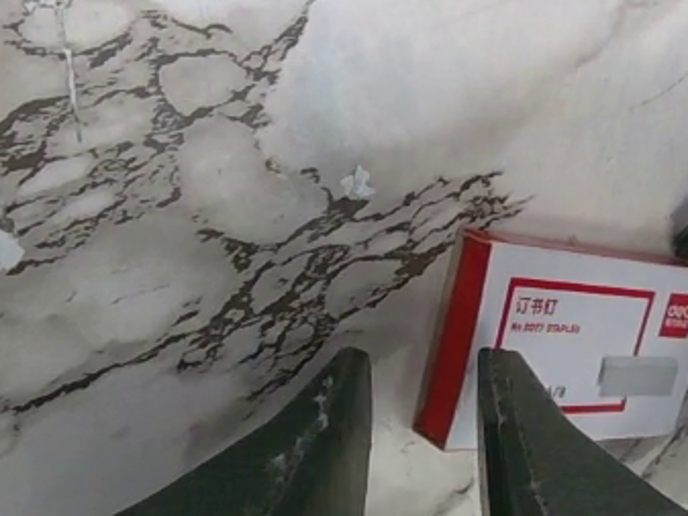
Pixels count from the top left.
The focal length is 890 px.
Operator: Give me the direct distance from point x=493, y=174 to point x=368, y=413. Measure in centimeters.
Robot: about 4.9 centimeters
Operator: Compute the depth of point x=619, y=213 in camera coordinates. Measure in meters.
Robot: about 0.182 meters
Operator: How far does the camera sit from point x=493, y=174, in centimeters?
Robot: about 16.1 centimeters
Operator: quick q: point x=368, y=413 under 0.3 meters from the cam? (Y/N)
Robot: Y
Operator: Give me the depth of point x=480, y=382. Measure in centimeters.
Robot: about 15.4 centimeters
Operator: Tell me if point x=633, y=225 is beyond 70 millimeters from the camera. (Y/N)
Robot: Y
